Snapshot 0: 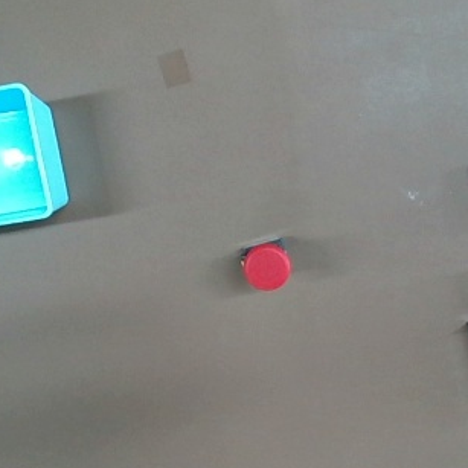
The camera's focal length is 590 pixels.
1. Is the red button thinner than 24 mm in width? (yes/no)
No.
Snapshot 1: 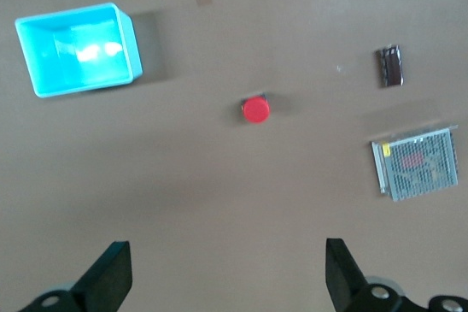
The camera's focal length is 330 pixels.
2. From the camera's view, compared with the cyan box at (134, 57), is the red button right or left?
Right.
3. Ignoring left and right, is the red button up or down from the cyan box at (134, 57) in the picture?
Down.
